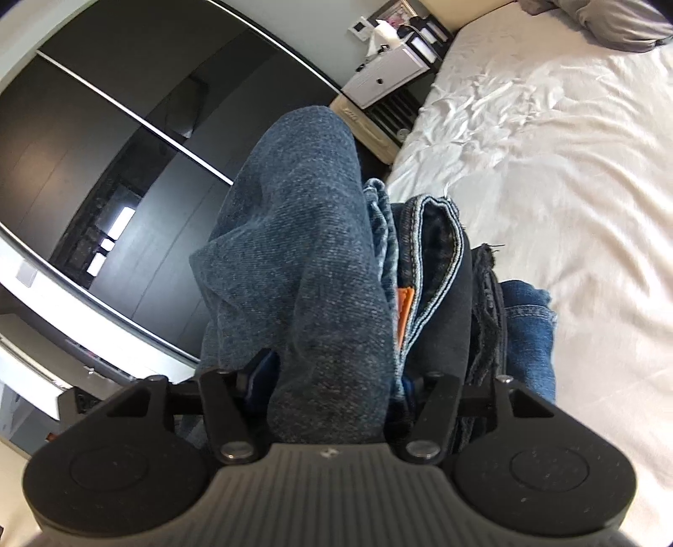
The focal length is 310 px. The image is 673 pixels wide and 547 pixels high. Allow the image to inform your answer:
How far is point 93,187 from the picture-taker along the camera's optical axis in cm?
105.5

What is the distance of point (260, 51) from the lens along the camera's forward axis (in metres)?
1.41

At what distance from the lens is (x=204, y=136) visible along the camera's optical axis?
1.29 meters

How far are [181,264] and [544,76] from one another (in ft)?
4.67

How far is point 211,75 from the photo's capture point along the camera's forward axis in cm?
128.0

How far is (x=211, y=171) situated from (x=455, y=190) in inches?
47.27

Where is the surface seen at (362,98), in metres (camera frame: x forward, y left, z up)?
(1.288, -0.143, 0.866)

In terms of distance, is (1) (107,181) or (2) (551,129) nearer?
(2) (551,129)

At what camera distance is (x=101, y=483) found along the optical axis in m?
0.04

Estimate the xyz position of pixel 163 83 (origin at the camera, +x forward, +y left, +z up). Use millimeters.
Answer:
(1159, 833, 992)

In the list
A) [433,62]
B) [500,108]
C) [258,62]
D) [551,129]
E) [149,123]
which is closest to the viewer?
[551,129]

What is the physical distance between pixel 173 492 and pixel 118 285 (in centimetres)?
142.1

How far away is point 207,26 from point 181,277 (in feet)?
4.66

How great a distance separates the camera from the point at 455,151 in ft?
1.76

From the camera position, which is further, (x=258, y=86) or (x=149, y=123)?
(x=258, y=86)

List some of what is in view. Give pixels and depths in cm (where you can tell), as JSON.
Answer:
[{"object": "small orange tag", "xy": [405, 305]}, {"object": "jeans", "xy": [295, 261]}, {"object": "dark sliding wardrobe", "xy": [126, 139], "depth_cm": 111.0}]

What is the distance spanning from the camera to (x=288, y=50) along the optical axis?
1488 mm

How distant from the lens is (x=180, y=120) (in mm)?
1227
